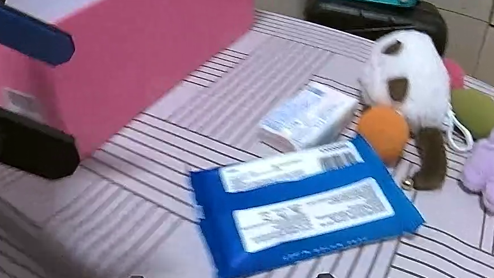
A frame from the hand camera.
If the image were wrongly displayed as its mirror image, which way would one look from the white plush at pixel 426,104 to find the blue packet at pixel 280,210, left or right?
right

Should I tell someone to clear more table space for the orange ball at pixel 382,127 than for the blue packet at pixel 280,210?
no

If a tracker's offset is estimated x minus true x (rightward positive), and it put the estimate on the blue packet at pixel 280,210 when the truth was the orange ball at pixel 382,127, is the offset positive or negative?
negative

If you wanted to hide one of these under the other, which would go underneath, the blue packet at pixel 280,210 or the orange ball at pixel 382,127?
the orange ball

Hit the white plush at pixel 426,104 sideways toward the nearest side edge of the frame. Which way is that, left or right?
right

